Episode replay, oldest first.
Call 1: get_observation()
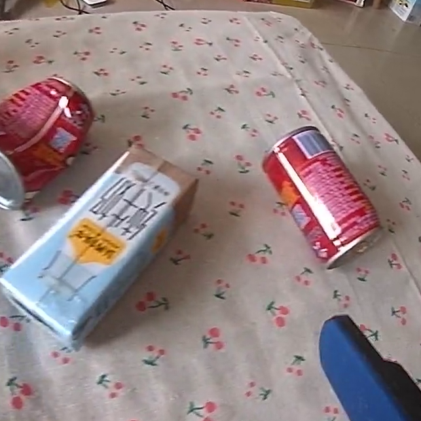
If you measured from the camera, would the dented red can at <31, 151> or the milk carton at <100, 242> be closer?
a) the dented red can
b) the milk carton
b) the milk carton
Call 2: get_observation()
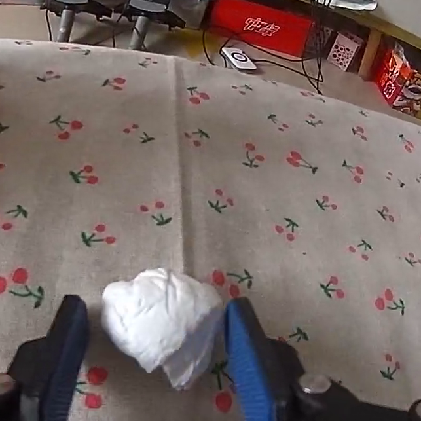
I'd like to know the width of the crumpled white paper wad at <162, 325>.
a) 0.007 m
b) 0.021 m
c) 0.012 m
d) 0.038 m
d) 0.038 m
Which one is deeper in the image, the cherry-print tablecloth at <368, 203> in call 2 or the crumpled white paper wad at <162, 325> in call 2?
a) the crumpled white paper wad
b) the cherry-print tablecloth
b) the cherry-print tablecloth
